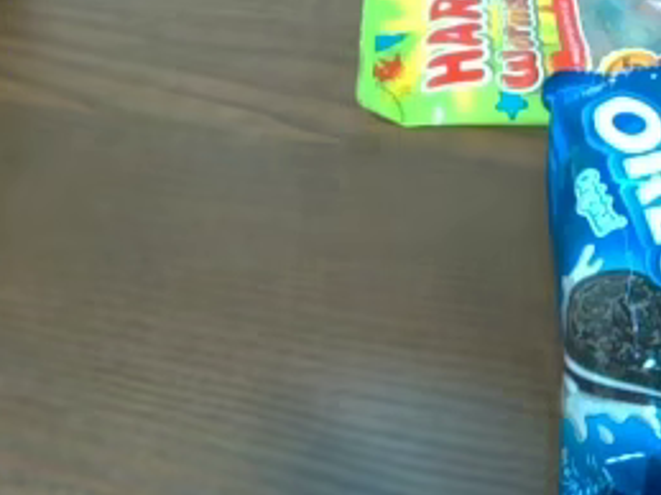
(1) farther from camera: point (616, 299) or point (340, 218)?
Solution: Point (340, 218)
(2) distance from camera to point (149, 335)? A rough figure will do.
Solution: 27 centimetres
(3) Which is the far one, point (514, 141) or point (470, 412)?
Solution: Point (514, 141)
(4) Estimate depth: point (37, 363). A rough figure will do.
Solution: 26 centimetres
(5) distance camera point (611, 289)
A rough figure will do.
Solution: 23 centimetres
